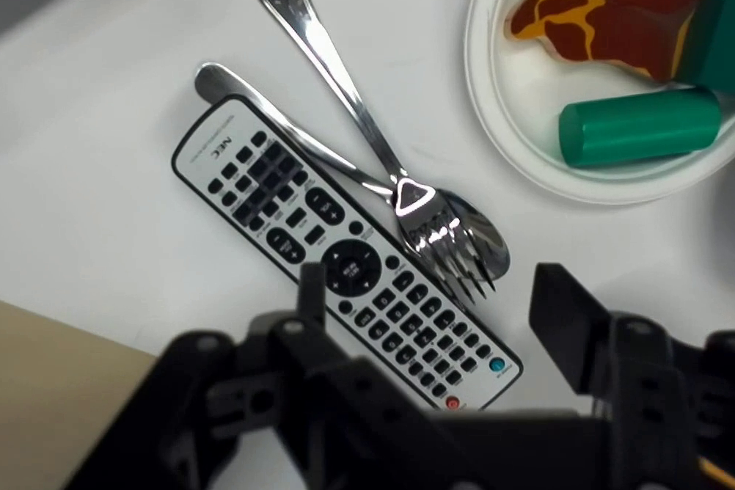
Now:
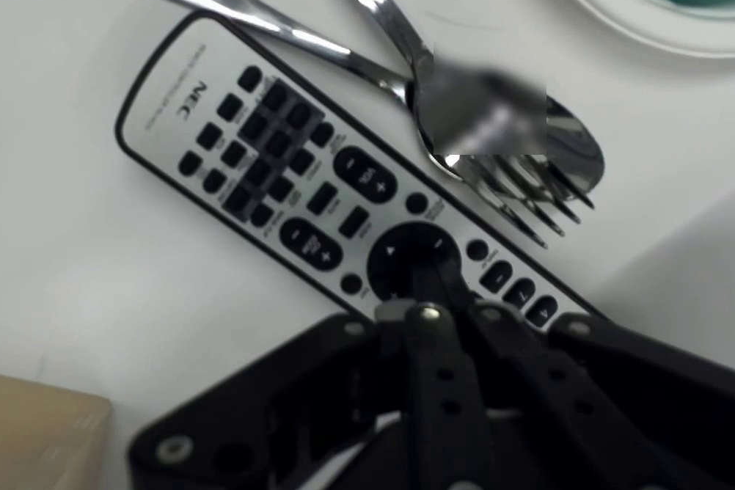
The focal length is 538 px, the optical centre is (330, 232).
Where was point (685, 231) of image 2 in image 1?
hidden
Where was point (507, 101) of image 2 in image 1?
[453, 212]
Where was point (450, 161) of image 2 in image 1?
[418, 246]
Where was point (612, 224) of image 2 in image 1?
[516, 295]
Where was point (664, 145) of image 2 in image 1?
[556, 249]
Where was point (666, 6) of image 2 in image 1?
[561, 168]
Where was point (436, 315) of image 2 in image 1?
on the gripper
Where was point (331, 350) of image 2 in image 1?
on the gripper
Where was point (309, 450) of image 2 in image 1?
on the gripper
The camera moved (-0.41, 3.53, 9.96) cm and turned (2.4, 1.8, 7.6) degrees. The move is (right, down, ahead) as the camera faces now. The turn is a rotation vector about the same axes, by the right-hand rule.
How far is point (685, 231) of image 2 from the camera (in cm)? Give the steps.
Match in image 1: hidden, so can't triangulate
Depth by eye ≈ 19.0 cm
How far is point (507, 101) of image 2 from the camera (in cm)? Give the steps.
Match in image 1: (453, 212)
Lens distortion: small
Corrected for the turn = (453, 212) rotated by (-2.4, -1.8, -7.6) degrees = (433, 220)
Parallax in y = 220 - 101 = 119 px
Pixels from centre = 220 - 232 = -12 px
Depth = (focal length × move down - pixels from centre × move ahead) / parallax = (538 × 3.53 - (-12) × 9.96) / 119 = (1899.14 - (-119.52)) / 119 = 2018.66 / 119 = 17.0 cm
